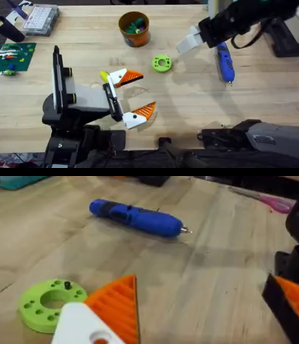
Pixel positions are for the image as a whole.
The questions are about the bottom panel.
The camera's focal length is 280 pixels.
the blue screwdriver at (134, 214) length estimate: 222 mm.
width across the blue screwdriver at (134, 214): 47 mm.
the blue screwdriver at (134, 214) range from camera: 578 mm.
